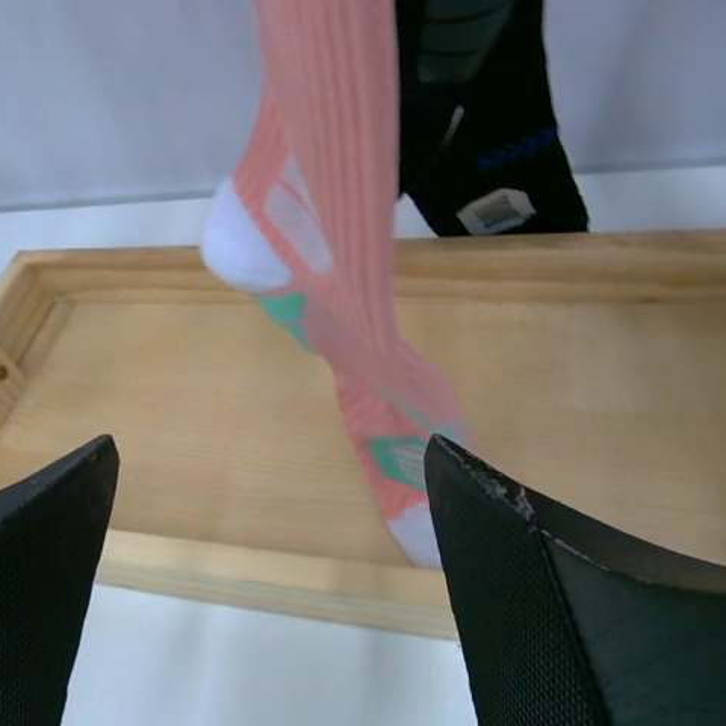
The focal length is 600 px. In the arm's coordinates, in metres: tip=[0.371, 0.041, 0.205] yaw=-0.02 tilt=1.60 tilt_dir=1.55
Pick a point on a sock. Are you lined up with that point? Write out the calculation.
Sock: at (484, 158)
Spot straight below the gripper: (357, 662)
Error right in the picture ≈ 0.101 m
Error up in the picture ≈ 0.207 m
Picture right, in the arm's axes = (cos(yaw), sin(yaw)) = (cos(-0.02), sin(-0.02)) = (1.000, -0.020)
Picture up, in the arm's axes = (-sin(yaw), cos(yaw)) = (0.020, 1.000)
Move = error right * picture right + error up * picture up = 0.101 * (1.000, -0.020) + 0.207 * (0.020, 1.000) = (0.105, 0.205) m
Target = tip + move = (0.371, 0.041) + (0.105, 0.205) = (0.476, 0.246) m
Length of the move = sqrt(0.105^2 + 0.205^2) = 0.230 m
Lined up (within 0.02 m)? 0.230 >= 0.02, so no
